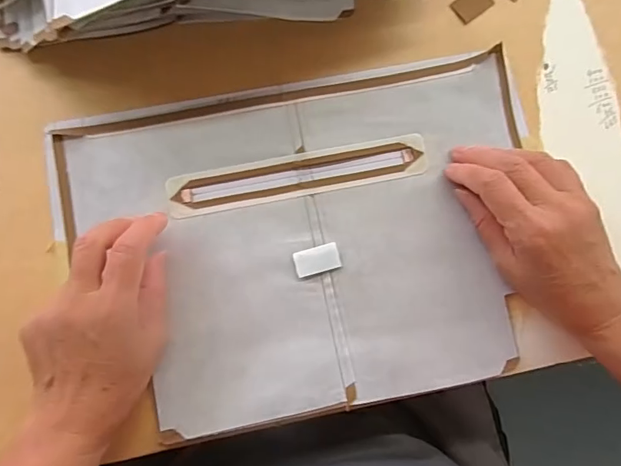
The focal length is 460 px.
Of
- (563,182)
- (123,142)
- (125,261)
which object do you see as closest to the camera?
(125,261)

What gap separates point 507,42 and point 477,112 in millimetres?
66

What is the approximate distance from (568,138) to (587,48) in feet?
0.25

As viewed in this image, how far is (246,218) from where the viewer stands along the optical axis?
344 millimetres

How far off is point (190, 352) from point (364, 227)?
15.7 cm

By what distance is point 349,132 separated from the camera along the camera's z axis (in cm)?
35.6

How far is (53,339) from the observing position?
27.5cm

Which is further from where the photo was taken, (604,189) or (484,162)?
(604,189)

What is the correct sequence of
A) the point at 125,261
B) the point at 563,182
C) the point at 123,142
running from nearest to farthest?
the point at 125,261 → the point at 563,182 → the point at 123,142

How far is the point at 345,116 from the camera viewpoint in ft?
1.17

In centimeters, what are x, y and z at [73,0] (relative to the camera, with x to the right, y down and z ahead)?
(-15.4, -15.2, 29.4)

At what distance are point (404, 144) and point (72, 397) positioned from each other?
0.945ft

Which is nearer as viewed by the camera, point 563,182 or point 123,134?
point 563,182

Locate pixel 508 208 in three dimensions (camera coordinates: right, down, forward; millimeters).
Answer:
(131, -16, 305)

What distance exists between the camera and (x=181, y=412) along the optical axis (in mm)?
321

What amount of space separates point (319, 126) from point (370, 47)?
0.265 feet

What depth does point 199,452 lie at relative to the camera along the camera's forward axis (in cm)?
40.9

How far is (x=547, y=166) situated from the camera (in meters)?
0.32

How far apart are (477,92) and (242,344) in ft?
0.87

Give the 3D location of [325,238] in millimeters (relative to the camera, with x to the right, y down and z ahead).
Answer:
(11, 4, 344)

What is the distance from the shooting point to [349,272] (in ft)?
1.12

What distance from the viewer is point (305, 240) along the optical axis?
0.34m

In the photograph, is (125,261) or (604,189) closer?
(125,261)
